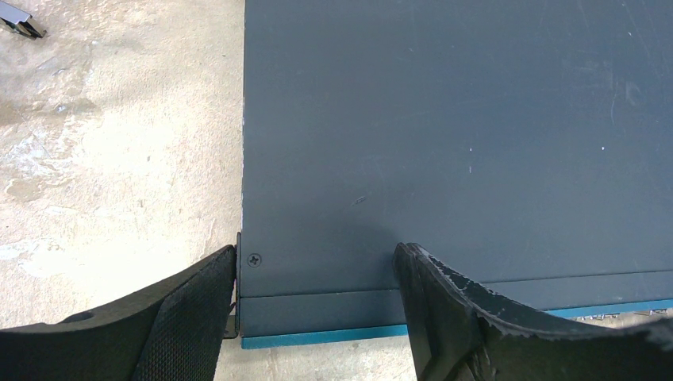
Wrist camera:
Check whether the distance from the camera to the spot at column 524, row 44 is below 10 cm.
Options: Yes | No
No
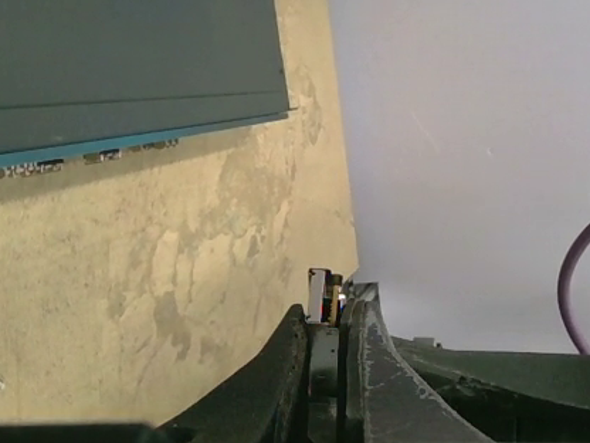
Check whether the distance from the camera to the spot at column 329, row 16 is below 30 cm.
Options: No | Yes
No
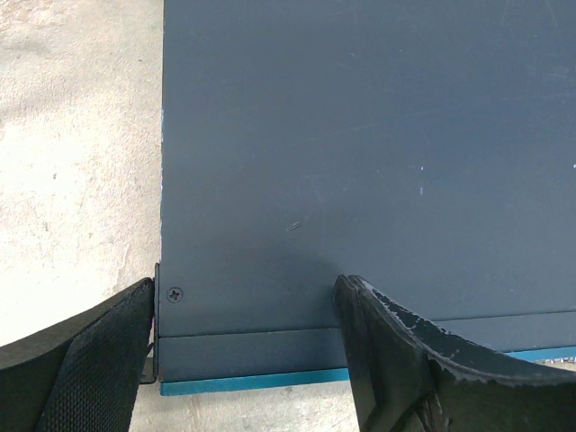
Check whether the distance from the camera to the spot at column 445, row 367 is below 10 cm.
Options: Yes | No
Yes
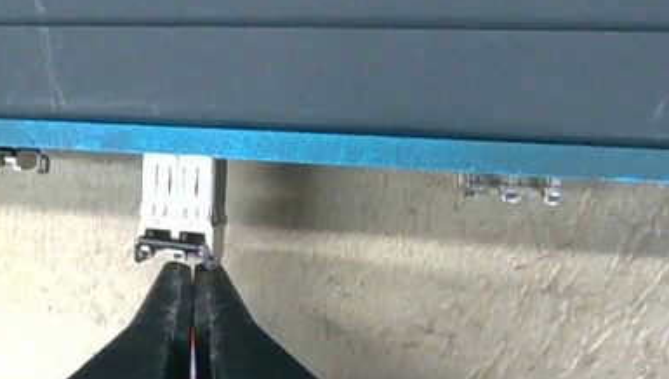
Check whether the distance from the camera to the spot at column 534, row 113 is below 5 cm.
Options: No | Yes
No
